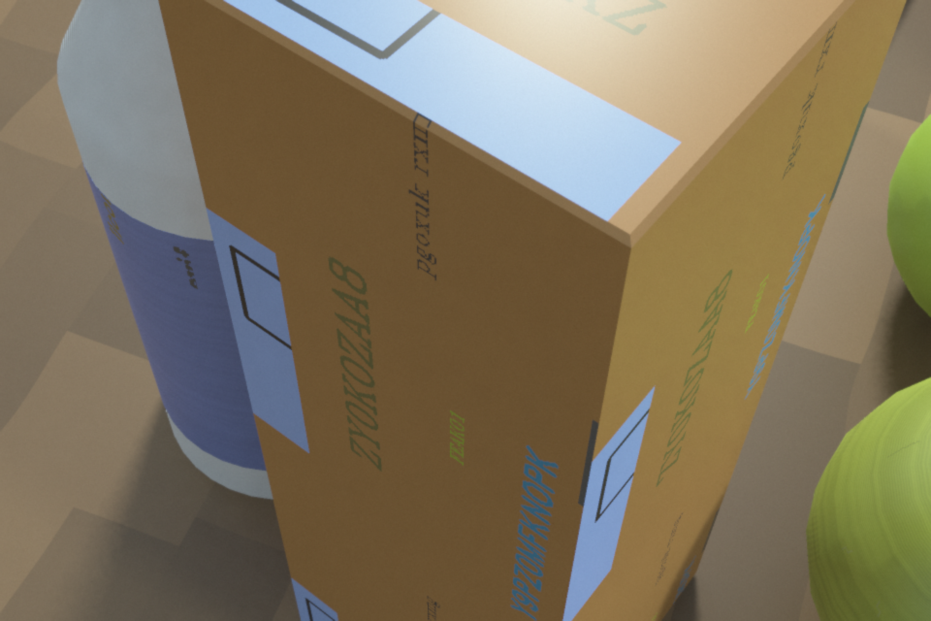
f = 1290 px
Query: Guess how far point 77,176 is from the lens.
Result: Roughly 39.4 centimeters from the viewpoint.
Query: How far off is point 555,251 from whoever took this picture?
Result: 13.7 centimeters from the camera.
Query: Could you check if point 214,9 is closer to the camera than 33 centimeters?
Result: Yep.
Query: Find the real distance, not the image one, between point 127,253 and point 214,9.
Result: It's about 12.4 centimeters.
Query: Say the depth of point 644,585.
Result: I'd say 25.7 centimeters.
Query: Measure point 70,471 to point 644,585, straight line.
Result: Looks like 15.8 centimeters.
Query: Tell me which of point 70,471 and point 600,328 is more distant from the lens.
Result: Point 70,471, I'd say.
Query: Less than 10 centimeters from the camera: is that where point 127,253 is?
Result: Nope.
